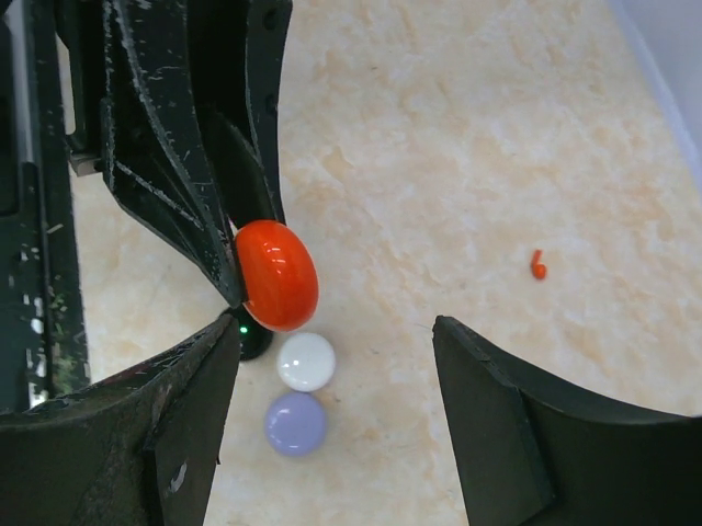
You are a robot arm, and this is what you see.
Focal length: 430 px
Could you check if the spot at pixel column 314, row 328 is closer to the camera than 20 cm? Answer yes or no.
No

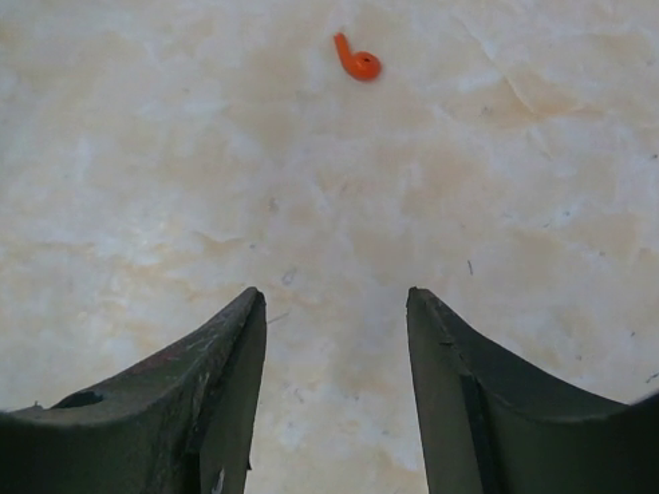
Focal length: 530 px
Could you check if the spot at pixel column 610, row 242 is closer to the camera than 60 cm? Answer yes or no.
Yes

